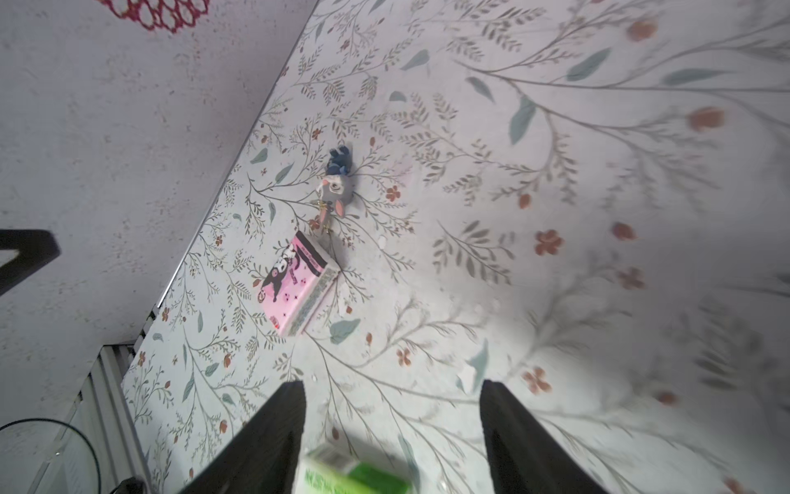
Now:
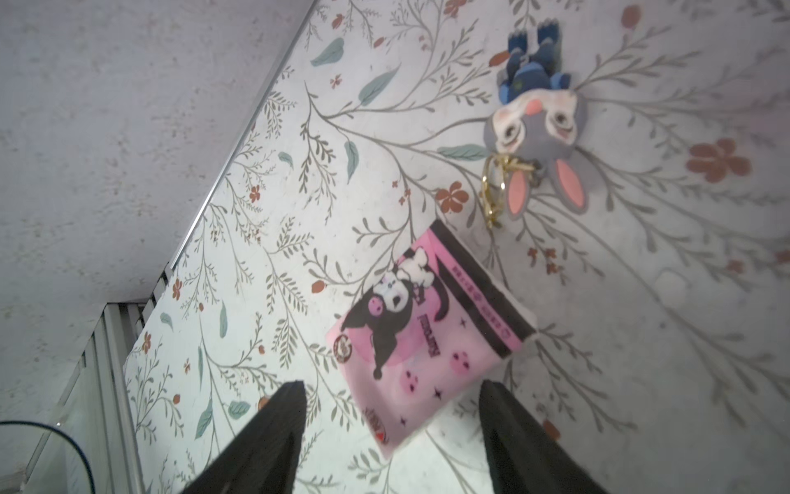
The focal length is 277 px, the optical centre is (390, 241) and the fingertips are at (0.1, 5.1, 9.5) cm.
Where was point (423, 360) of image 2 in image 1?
[291, 286]
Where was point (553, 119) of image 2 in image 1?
[331, 186]
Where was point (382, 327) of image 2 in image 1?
[276, 280]
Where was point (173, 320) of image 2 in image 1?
[163, 335]
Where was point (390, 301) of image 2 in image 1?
[280, 268]
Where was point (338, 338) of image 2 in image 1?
[259, 294]
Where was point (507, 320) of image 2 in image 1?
[318, 261]
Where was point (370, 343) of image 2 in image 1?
[272, 288]
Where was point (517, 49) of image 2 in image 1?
[332, 156]
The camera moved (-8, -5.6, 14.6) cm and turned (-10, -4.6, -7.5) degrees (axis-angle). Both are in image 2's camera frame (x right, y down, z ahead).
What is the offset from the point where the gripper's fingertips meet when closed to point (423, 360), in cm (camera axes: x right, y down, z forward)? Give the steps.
In image 1: (291, 286)
Lens distortion: small
Corrected for the turn = (291, 286) rotated by (10, 4.6, 7.5) degrees = (314, 225)
Shift in y = 225 − 360 = -135 px
Pixels from centre = 225 − 241 = -16 px
Depth = (focal length × move down − pixels from centre × move ahead) ÷ shift = (277 × (-5.6) − (-16) × 14.6) ÷ (-135) = (-1551.2 − (-233.6)) ÷ (-135) = -1317.6 ÷ (-135) = 9.8 cm
Right of the camera ≈ 1.2 cm
Down from the camera ≈ 3.9 cm
From the fingertips = (right, down, depth) − fingertips = (1.2, 3.9, 9.8) − (0.1, 5.1, 9.5) = (1.1, -1.2, 0.3) cm
If I closed now, would that point be between the fingertips? maybe
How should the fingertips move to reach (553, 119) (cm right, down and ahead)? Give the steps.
In image 1: (331, 186)
Lens distortion: small
Corrected for the turn = (331, 186) rotated by (10, 4.6, 7.5) degrees = (363, 128)
Shift in x = 363 − 553 = -190 px
Pixels from centre = 363 − 390 = -27 px
Depth = (focal length × move right − pixels from centre × move ahead) ÷ shift = (277 × (-8) − (-27) × 14.6) ÷ (-190) = (-2216 − (-394.2)) ÷ (-190) = -1821.8 ÷ (-190) = 9.6 cm
Right of the camera ≈ 5.7 cm
Down from the camera ≈ -4.0 cm
From the fingertips = (right, down, depth) − fingertips = (5.7, -4.0, 9.6) − (0.1, 5.1, 9.5) = (5.6, -9.1, 0.1) cm
If I closed now, would that point be between the fingertips? no
